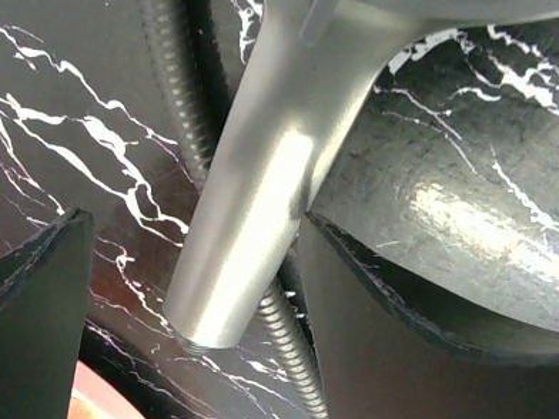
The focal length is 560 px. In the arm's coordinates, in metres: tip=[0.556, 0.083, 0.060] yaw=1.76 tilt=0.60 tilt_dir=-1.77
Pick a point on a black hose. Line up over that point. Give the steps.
Black hose: pixel (166, 20)
Going straight down, the gripper lands at: (218, 198)
Gap right in the picture ~ -0.030 m
Gap up in the picture ~ 0.038 m
Picture right, in the arm's axes = (cos(yaw), sin(yaw)) = (cos(1.76), sin(1.76)) = (-0.188, 0.982)
Picture up, in the arm's axes = (-sin(yaw), cos(yaw)) = (-0.982, -0.188)
Move = gap right * picture right + gap up * picture up = -0.030 * (-0.188, 0.982) + 0.038 * (-0.982, -0.188) = (-0.032, -0.037) m
New position = tip + move = (0.556, 0.083) + (-0.032, -0.037) = (0.524, 0.046) m
Length of the move = sqrt((-0.032)**2 + (-0.037)**2) = 0.049 m
Lined up before the move (within 0.02 m)? 0.049 >= 0.02, so no
